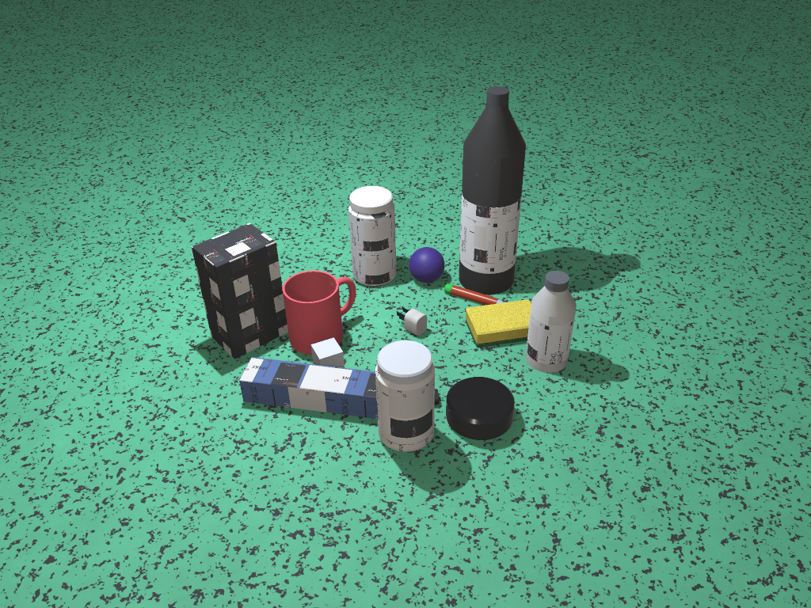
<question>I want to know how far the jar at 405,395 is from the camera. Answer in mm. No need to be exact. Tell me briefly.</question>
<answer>Looks like 842 mm.</answer>
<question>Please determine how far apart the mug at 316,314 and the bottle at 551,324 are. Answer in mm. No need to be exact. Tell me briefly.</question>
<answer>Roughly 314 mm.</answer>
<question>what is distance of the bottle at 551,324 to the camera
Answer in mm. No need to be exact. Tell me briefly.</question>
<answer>967 mm from the camera.</answer>
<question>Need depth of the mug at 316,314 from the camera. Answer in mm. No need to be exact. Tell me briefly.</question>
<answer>1011 mm, roughly.</answer>
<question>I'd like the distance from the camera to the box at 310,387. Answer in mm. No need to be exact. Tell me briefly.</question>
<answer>Roughly 943 mm from the viewpoint.</answer>
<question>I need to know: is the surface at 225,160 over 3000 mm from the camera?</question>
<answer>No</answer>
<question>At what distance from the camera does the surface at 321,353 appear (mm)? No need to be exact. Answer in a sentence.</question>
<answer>It's roughly 1003 mm from the lens.</answer>
